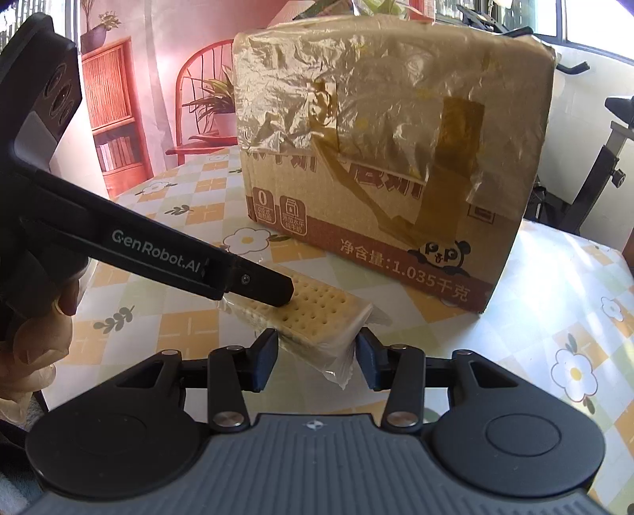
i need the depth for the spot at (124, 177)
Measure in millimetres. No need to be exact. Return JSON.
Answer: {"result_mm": 858}
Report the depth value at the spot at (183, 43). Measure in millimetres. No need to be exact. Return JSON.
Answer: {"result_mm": 655}
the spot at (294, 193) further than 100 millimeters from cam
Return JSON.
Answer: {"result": true}
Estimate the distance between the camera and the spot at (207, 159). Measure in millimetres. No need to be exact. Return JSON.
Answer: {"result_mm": 604}
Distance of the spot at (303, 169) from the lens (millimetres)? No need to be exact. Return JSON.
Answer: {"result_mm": 268}
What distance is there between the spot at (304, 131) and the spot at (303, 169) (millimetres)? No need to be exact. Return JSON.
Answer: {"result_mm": 39}
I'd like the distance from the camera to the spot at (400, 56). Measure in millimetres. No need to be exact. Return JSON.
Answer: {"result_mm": 158}
